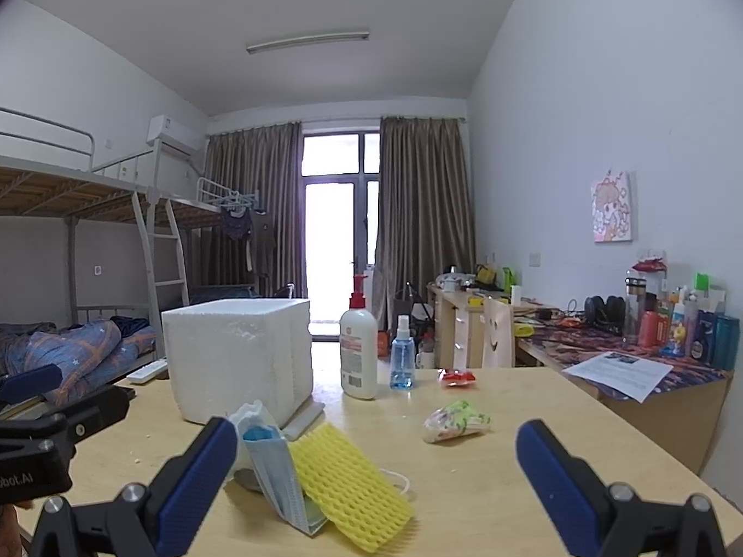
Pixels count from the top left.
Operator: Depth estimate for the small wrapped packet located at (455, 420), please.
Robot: Approx. 39.0 centimeters.
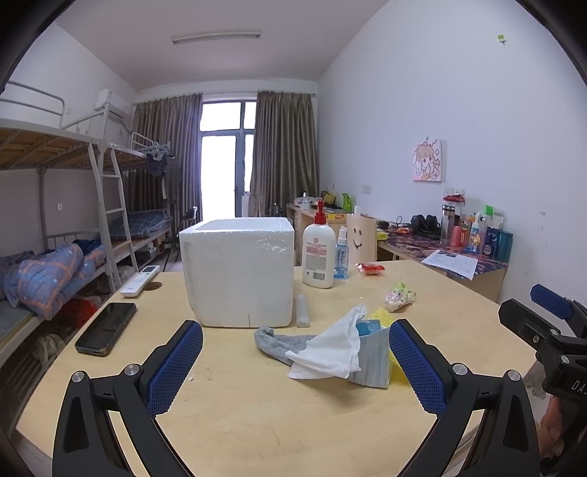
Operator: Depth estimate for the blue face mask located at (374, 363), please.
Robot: Approx. 22.0 centimeters.
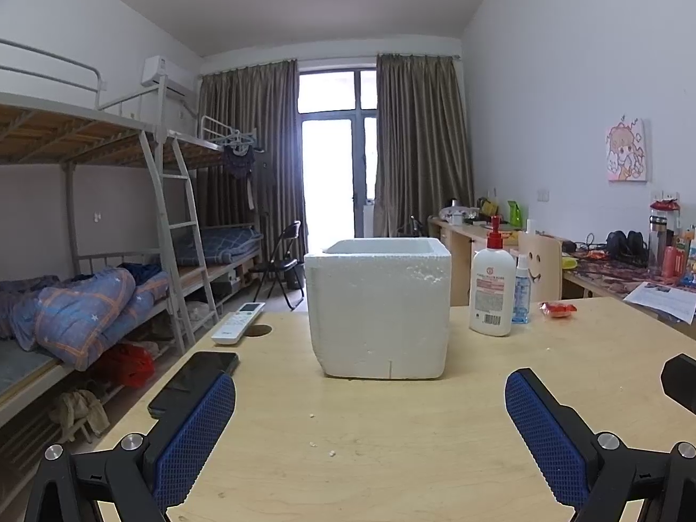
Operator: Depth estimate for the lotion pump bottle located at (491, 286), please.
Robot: Approx. 50.0 centimeters.
